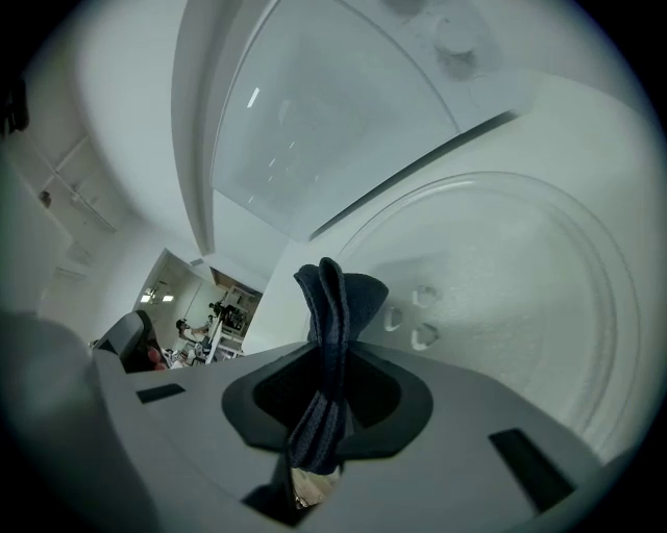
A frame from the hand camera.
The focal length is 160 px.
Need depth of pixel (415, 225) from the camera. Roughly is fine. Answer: about 0.14 meters
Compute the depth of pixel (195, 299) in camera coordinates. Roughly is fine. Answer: about 4.76 meters
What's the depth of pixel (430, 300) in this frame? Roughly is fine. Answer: about 0.10 meters
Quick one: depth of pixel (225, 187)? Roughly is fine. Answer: about 0.26 meters
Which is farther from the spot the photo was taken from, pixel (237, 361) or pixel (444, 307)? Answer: pixel (444, 307)
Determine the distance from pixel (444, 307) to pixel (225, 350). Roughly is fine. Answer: about 2.03 meters
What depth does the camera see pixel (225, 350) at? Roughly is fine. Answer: about 1.41 meters
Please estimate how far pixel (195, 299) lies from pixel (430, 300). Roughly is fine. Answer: about 7.09 meters
